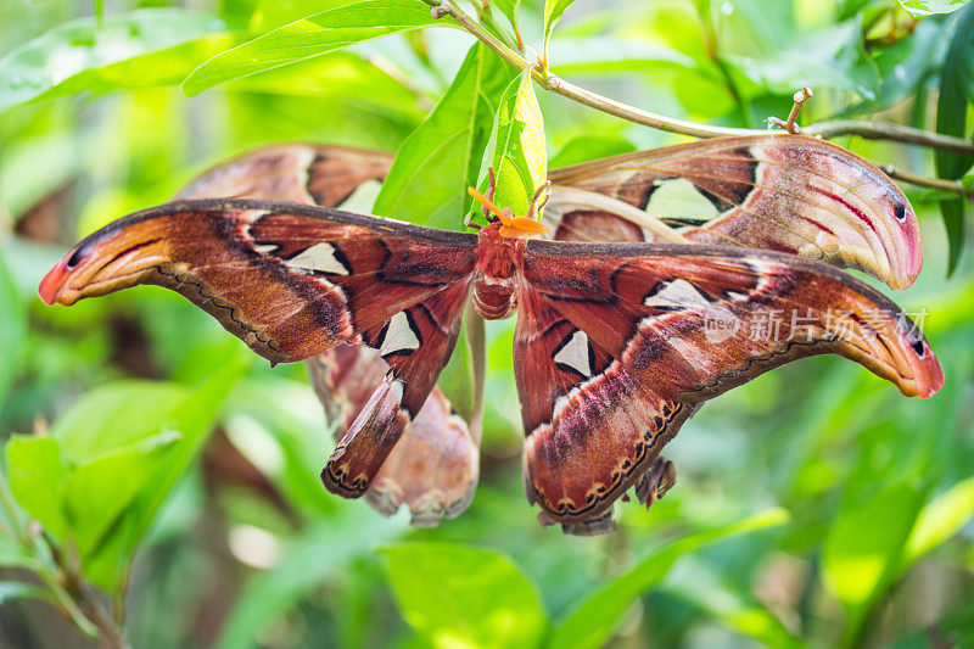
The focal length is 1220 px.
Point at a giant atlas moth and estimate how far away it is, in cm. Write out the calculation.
Position in the image: (564, 300)
Edges: (46, 300), (911, 281)
Size in the image = √((911 − 46)² + (300 − 281)²) = 865 px
Physical size ≈ 20.4 cm
Depth = focal length × physical size / size in the image = 1220 × 20.4 / 865 = 28.8 cm
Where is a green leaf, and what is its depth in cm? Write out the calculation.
Position in the image: (639, 582)
Edges: (549, 643), (781, 509)
Size in the image = √((781 − 549)² + (643 − 509)²) = 268 px
Physical size ≈ 8.7 cm
Depth = focal length × physical size / size in the image = 1220 × 8.7 / 268 = 39.6 cm
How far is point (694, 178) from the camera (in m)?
0.306
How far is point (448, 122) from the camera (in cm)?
31.3
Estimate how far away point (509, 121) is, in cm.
27.6
